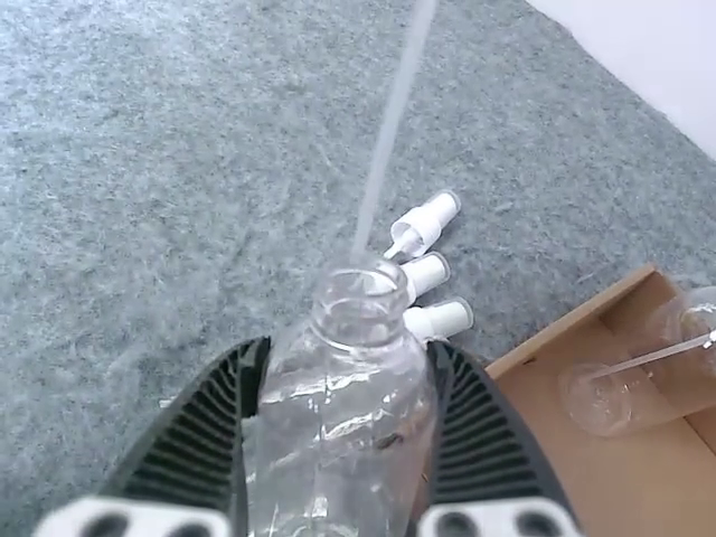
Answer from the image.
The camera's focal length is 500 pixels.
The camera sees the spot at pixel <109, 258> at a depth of 25.5 cm.
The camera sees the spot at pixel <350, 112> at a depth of 34.7 cm.
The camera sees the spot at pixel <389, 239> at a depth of 29.8 cm.
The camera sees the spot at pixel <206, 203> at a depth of 28.4 cm.
